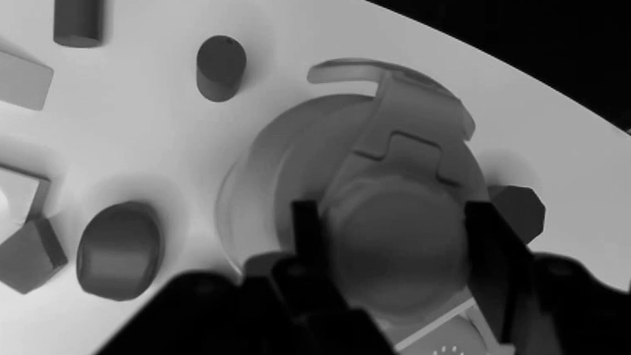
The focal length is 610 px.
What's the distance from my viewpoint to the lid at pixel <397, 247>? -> Around 157 mm.
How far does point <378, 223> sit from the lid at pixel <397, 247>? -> Around 8 mm.
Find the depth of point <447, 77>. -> Around 451 mm.
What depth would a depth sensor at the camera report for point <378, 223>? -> Around 157 mm.
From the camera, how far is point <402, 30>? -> Around 446 mm.
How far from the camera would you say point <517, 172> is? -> Around 458 mm.
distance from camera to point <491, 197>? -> Around 415 mm.
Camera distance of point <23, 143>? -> Around 392 mm.
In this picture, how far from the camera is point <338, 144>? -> Around 178 mm.
